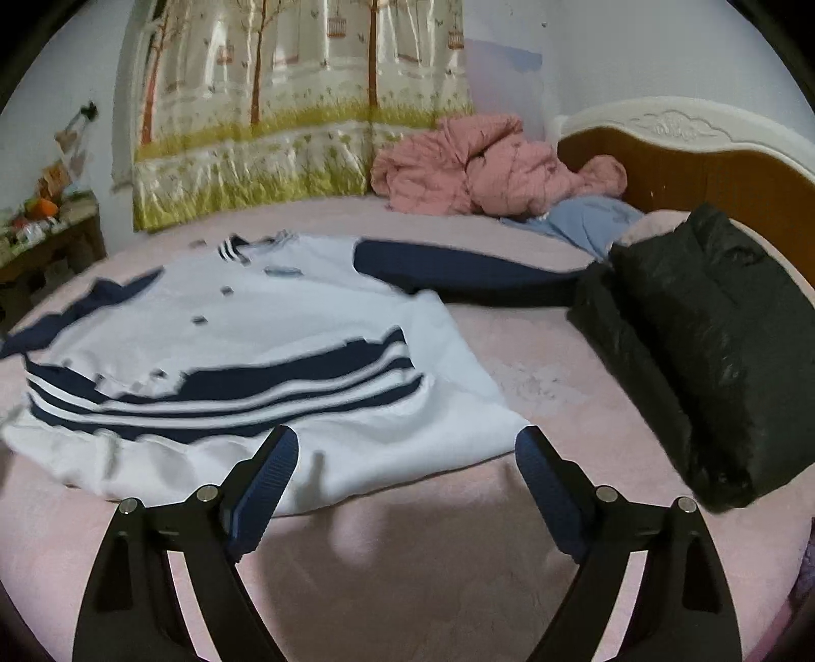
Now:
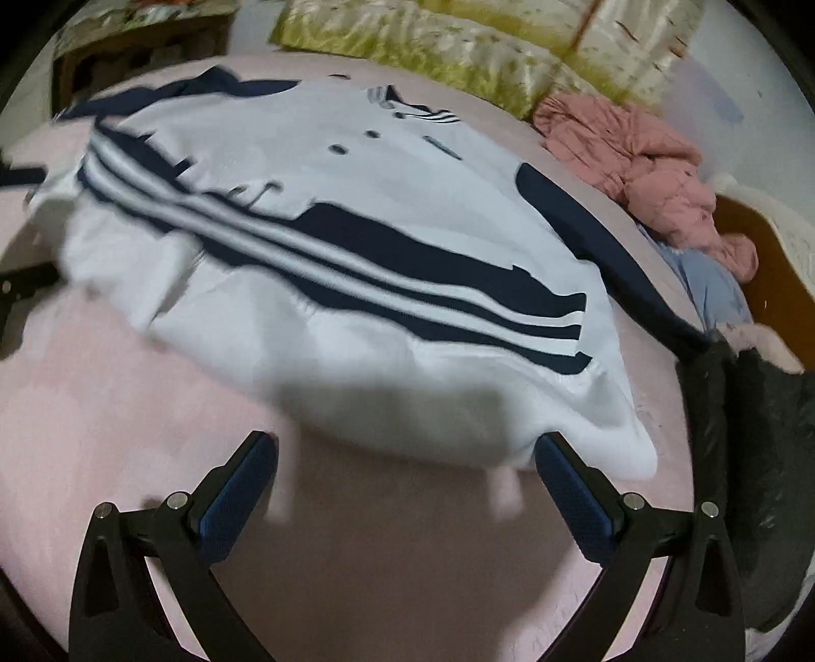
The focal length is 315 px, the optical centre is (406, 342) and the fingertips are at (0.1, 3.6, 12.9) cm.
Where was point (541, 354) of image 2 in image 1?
[366, 400]
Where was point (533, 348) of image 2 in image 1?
[356, 399]
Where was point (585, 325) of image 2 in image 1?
[416, 349]
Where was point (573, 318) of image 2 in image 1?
[389, 353]
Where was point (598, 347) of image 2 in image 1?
[438, 358]
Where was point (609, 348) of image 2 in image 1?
[452, 352]
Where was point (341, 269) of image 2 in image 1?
[207, 414]
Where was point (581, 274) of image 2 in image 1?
[412, 308]
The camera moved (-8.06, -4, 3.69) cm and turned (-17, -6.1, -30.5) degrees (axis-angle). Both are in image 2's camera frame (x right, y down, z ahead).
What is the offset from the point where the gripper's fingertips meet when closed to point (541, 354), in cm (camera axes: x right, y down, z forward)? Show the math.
Same point in image 1: (366, 400)
Lens distortion: small
With the camera's turn undone = (366, 400) rotated by (17, 6.1, 30.5) degrees = (399, 291)
Shift in x = 399 − 541 = -142 px
Pixels from centre = 399 − 406 = -7 px
Depth = (focal length × move right − pixels from centre × move ahead) ÷ shift = (315 × (-8.06) − (-7) × 3.69) ÷ (-142) = (-2538.9 − (-25.83)) ÷ (-142) = -2513.07 ÷ (-142) = 17.7 cm
Right of the camera ≈ 8.1 cm
Down from the camera ≈ 0.7 cm
Offset = (right, down, depth) − fingertips = (8.1, 0.7, 17.7) − (0.1, 3.6, 12.9) = (8.0, -2.9, 4.8) cm
Would the fingertips close on that exact spot? no
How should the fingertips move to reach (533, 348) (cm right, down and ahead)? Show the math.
Same point in image 1: (356, 399)
Lens distortion: small
With the camera's turn undone = (356, 399) rotated by (17, 6.1, 30.5) degrees = (391, 285)
Shift in x = 391 − 533 = -142 px
Pixels from centre = 391 − 406 = -15 px
Depth = (focal length × move right − pixels from centre × move ahead) ÷ shift = (315 × (-8.06) − (-15) × 3.69) ÷ (-142) = (-2538.9 − (-55.35)) ÷ (-142) = -2483.55 ÷ (-142) = 17.5 cm
Right of the camera ≈ 7.5 cm
Down from the camera ≈ 0.3 cm
Offset = (right, down, depth) − fingertips = (7.5, 0.3, 17.5) − (0.1, 3.6, 12.9) = (7.4, -3.3, 4.6) cm
Would the fingertips close on that exact spot? no
